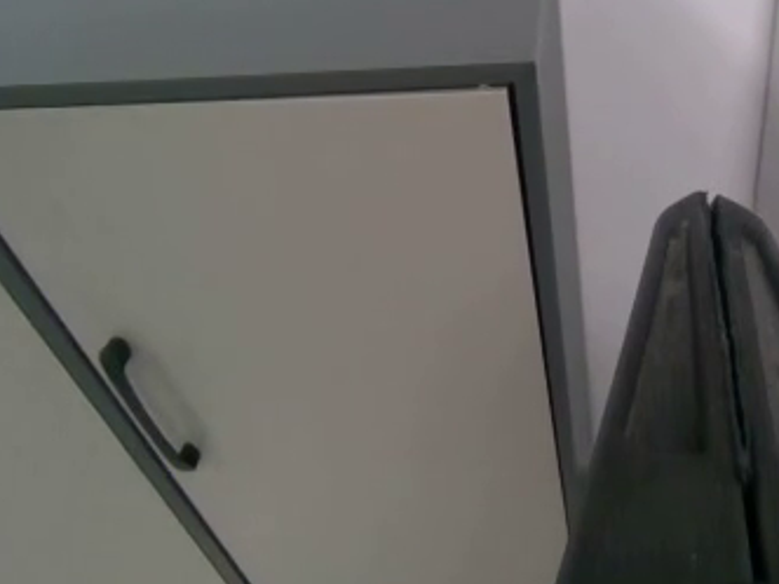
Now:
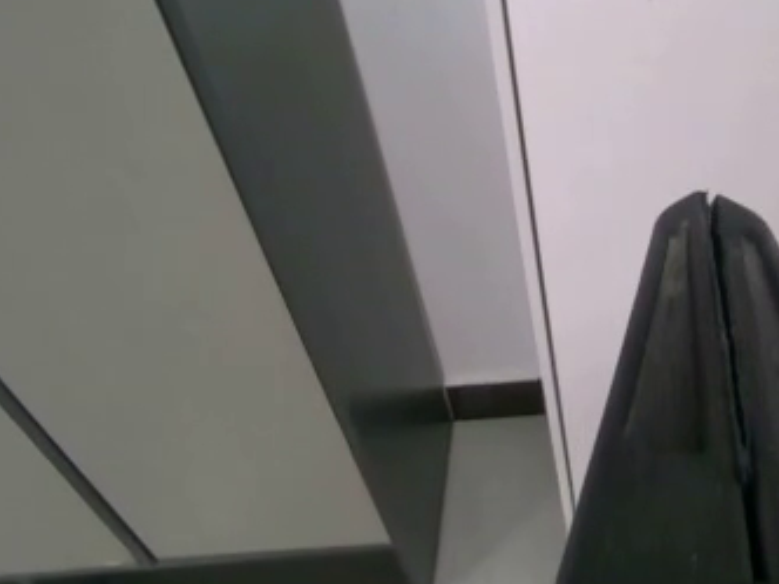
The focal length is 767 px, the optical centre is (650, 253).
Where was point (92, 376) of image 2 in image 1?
[317, 526]
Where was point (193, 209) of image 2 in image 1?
[487, 361]
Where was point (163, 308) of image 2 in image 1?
[418, 459]
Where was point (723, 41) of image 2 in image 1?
out of view
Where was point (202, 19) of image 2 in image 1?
[545, 152]
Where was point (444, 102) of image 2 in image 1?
[660, 187]
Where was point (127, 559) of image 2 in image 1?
out of view
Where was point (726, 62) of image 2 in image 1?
out of view
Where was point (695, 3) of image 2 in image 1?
out of view
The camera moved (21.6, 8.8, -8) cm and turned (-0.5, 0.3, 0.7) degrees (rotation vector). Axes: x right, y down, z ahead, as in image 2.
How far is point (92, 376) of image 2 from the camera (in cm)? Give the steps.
Same point in image 1: (317, 526)
Lens distortion: small
With the camera's turn undone = (317, 526) rotated by (0.5, -0.3, -0.7) degrees = (317, 523)
Disparity in x = 317 - 92 = 225 px
Pixels from centre = 317 - 650 = -333 px
Depth = (focal length · move right - pixels from centre · move ahead) / disparity = (767 · 21.6 - (-333) · (-8)) / 225 = (16567.2 - 2664) / 225 = 13903.2 / 225 = 61.8 cm
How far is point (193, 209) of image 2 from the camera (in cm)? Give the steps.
Same point in image 1: (487, 361)
Lens distortion: small
With the camera's turn undone = (487, 361) rotated by (0.5, -0.3, -0.7) degrees = (484, 356)
Disparity in x = 484 - 193 = 291 px
Pixels from centre = 484 - 650 = -166 px
Depth = (focal length · move right - pixels from centre · move ahead) / disparity = (767 · 21.6 - (-166) · (-8)) / 291 = (16567.2 - 1328) / 291 = 15239.2 / 291 = 52.4 cm
